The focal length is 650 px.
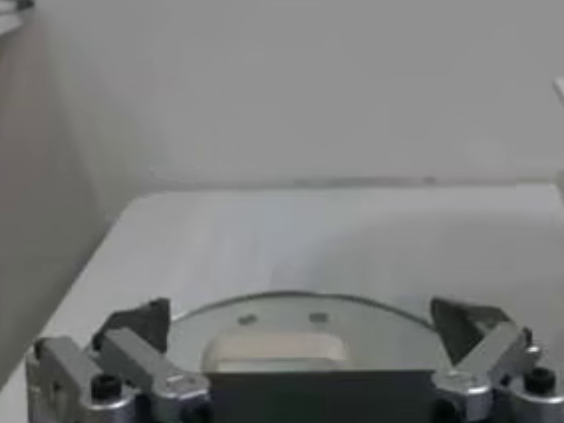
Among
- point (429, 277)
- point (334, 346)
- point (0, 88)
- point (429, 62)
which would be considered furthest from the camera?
point (0, 88)

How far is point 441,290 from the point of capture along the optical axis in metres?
0.522

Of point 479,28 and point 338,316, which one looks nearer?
point 338,316

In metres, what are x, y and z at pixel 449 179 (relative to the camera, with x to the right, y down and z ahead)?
(0.176, -0.034, 0.689)

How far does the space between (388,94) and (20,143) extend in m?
0.408

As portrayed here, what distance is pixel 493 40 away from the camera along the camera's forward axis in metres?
0.622

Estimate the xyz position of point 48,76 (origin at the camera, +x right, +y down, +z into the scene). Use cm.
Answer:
(-25.0, -14.4, 68.3)

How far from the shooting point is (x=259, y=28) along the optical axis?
2.096ft

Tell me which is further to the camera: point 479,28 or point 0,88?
point 0,88

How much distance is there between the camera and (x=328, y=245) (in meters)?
0.597

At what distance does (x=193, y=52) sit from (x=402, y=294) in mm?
322

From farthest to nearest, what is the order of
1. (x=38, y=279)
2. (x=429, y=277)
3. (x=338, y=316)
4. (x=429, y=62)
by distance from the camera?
1. (x=38, y=279)
2. (x=429, y=62)
3. (x=429, y=277)
4. (x=338, y=316)

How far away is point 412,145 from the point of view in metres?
0.678

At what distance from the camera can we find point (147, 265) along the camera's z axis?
58.7cm

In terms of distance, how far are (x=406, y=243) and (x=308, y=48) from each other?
0.705ft

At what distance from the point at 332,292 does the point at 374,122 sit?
0.713ft

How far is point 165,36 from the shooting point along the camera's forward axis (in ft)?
2.136

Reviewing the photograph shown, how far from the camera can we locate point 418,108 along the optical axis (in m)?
0.659

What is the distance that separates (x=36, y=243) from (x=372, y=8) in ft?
1.551

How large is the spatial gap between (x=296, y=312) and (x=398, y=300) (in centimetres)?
8.2

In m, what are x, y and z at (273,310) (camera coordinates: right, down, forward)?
(-0.007, 0.073, 0.495)

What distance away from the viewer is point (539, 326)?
47.5 cm
